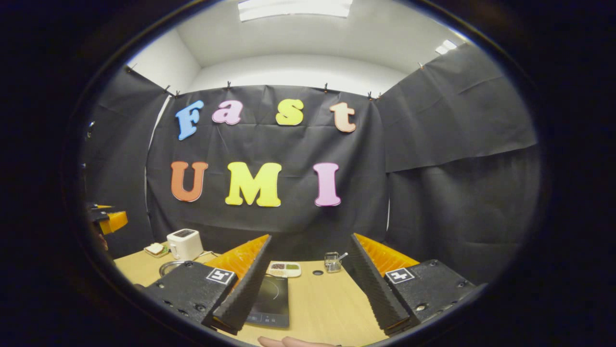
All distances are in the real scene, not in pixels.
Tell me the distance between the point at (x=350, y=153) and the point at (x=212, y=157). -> 95.5 cm.
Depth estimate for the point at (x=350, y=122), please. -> 109.9 cm.
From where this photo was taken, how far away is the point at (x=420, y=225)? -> 64.5 cm.
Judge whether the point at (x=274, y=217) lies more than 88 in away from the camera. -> No.
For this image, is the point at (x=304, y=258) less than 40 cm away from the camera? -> No.
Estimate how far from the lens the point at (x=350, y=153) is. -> 101.3 cm.
